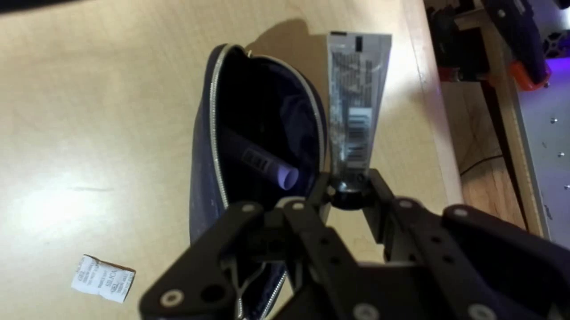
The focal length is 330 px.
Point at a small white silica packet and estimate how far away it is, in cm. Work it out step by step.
Pixel: (101, 279)
Opposite edges: (76, 270), (129, 289)
Span in the image = √((129 − 76)² + (289 − 270)²) = 56 px
Physical span ≈ 5.1 cm
Distance from the camera = focal length × physical span ÷ span in the image = 330 × 5.1 ÷ 56 = 30.1 cm
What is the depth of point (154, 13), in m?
0.282
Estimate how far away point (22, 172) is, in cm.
28.8
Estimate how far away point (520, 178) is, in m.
0.382
